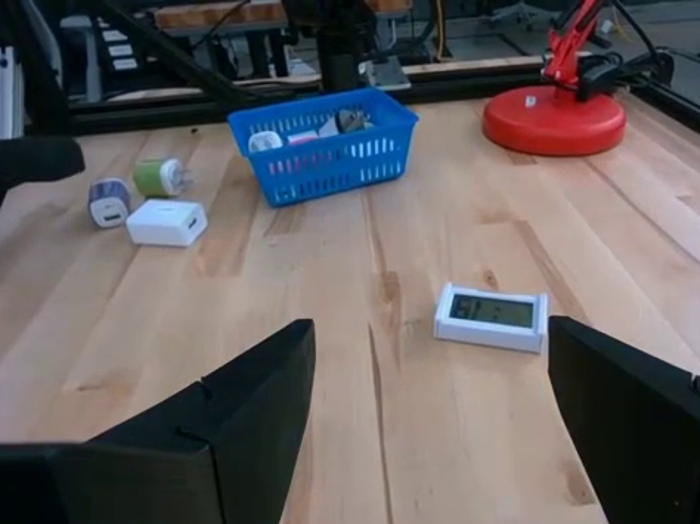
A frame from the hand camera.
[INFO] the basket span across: 14.0 cm
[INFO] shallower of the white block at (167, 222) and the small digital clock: the small digital clock
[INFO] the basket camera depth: 40.1 cm
